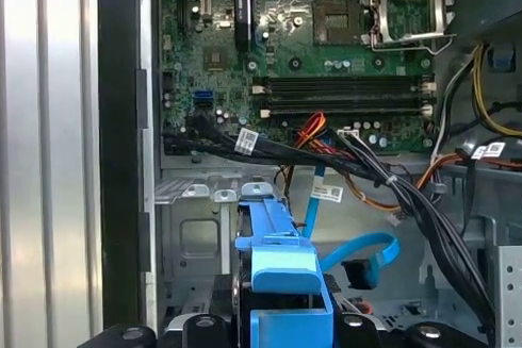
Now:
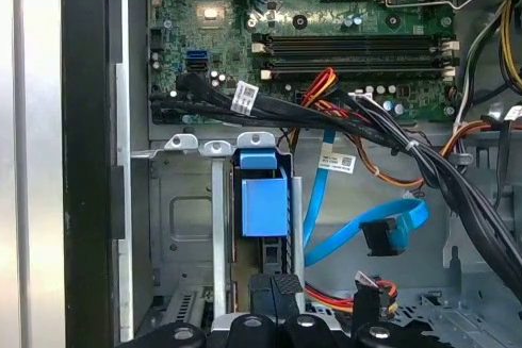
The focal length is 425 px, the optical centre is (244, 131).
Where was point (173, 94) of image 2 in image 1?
[182, 130]
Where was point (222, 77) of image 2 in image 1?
[226, 114]
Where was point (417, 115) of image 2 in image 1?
[399, 147]
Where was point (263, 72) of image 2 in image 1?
[263, 112]
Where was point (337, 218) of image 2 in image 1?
[329, 238]
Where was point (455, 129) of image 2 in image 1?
[432, 160]
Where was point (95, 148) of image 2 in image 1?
[126, 199]
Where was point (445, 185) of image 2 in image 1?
[420, 215]
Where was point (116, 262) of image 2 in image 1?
[144, 290]
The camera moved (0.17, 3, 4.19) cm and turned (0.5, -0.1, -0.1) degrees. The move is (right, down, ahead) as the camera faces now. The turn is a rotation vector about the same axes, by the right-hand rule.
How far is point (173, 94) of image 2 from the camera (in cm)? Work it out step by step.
Match in image 1: (182, 130)
Lens distortion: small
Corrected for the turn = (182, 130) rotated by (-0.5, 0.1, 0.1) degrees = (183, 134)
Shift in y = 134 - 94 = 40 px
Pixels from centre = 134 - 131 = 3 px
Depth = (focal length · move down - pixels from centre · move ahead) / shift = (425 · 3 - 3 · 4.19) / 40 = (1275 - 12.57) / 40 = 1262.43 / 40 = 31.6 cm
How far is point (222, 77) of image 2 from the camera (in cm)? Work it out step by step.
Match in image 1: (226, 114)
Lens distortion: small
Corrected for the turn = (226, 114) rotated by (-0.5, 0.1, 0.1) degrees = (227, 118)
Shift in y = 118 - 77 = 41 px
Pixels from centre = 118 - 131 = -13 px
Depth = (focal length · move down - pixels from centre · move ahead) / shift = (425 · 3 - (-13) · 4.19) / 41 = (1275 - (-54.47)) / 41 = 1329.47 / 41 = 32.4 cm
